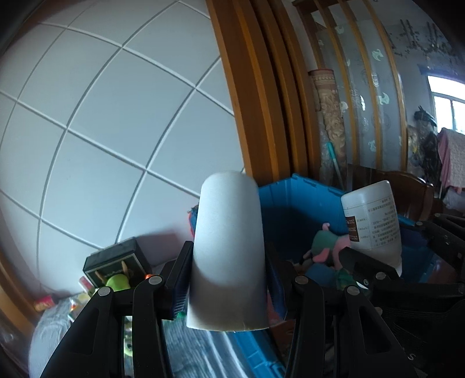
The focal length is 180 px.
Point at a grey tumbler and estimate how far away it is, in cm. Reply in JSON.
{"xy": [229, 247], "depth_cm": 9.0}
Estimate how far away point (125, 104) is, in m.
0.568
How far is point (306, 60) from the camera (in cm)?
94.8
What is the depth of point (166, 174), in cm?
73.4
